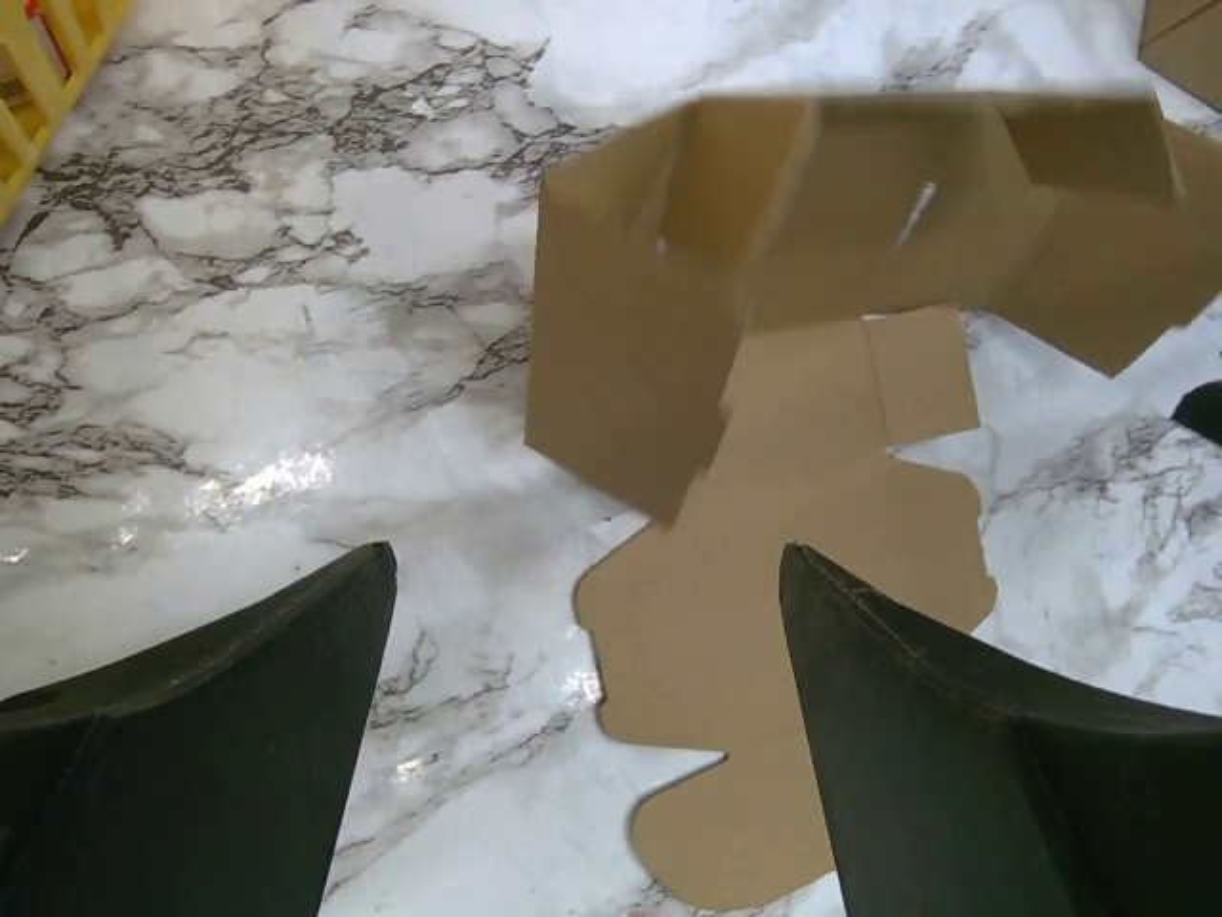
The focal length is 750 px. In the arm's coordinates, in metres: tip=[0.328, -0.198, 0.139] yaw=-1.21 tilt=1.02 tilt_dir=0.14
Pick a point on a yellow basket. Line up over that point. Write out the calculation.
Yellow basket: pixel (52, 39)
Going straight down, the gripper lands at: (484, 555)
Offset right in the image ≈ -0.127 m
Offset up in the image ≈ 0.143 m
Image right, in the arm's axes = (cos(yaw), sin(yaw)) = (cos(-1.21), sin(-1.21)) = (0.353, -0.936)
Image up, in the arm's axes = (-sin(yaw), cos(yaw)) = (0.936, 0.353)
Move = offset right · image right + offset up · image up = -0.127 · (0.353, -0.936) + 0.143 · (0.936, 0.353) = (0.089, 0.169) m
Goal = tip + move = (0.328, -0.198) + (0.089, 0.169) = (0.417, -0.029) m
Length of the move = √(0.089² + 0.169²) = 0.191 m
Lined up already (within 0.02 m)? 0.191 ≥ 0.02, so no
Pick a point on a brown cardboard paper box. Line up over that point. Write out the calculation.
Brown cardboard paper box: pixel (715, 383)
Going straight down, the gripper lands at: (484, 555)
Offset right in the image ≈ 0.043 m
Offset up in the image ≈ 0.046 m
Image right, in the arm's axes = (cos(yaw), sin(yaw)) = (cos(-1.21), sin(-1.21)) = (0.353, -0.936)
Image up, in the arm's axes = (-sin(yaw), cos(yaw)) = (0.936, 0.353)
Move = offset right · image right + offset up · image up = 0.043 · (0.353, -0.936) + 0.046 · (0.936, 0.353) = (0.058, -0.024) m
Goal = tip + move = (0.328, -0.198) + (0.058, -0.024) = (0.386, -0.222) m
Length of the move = √(0.058² + (-0.024)²) = 0.063 m
Lined up already (within 0.02 m)? 0.063 ≥ 0.02, so no
